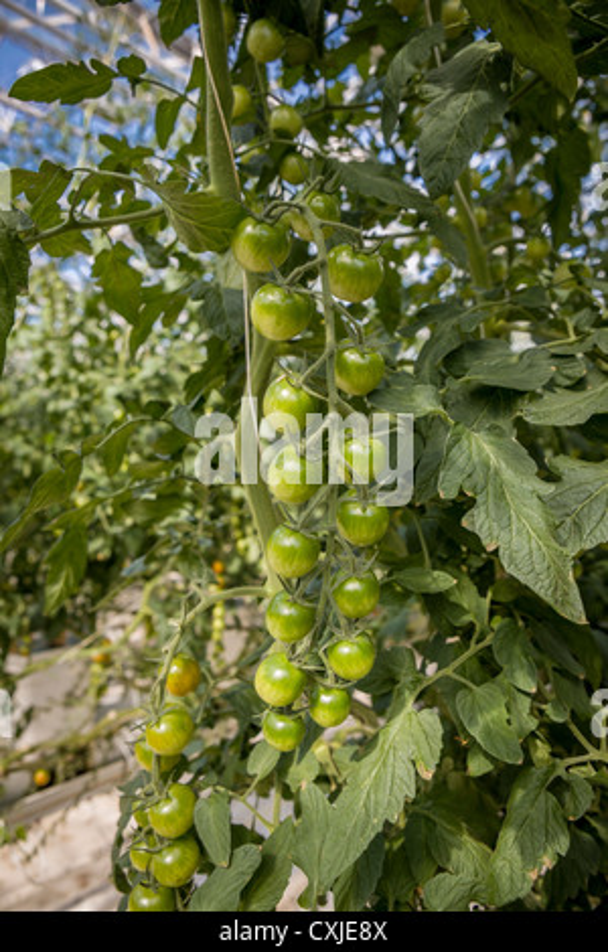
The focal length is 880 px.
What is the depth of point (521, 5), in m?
0.456
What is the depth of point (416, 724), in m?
0.485
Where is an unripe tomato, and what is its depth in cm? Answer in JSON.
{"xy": [280, 312], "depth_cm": 43.9}
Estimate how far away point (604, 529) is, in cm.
42.8
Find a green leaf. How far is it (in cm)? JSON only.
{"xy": [511, 513], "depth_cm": 42.7}
